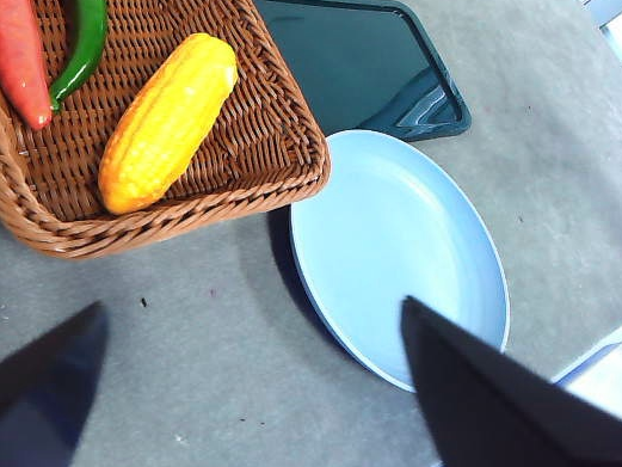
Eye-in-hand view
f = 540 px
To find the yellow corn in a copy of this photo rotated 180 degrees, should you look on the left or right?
right
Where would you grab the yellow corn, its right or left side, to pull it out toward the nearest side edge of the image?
left
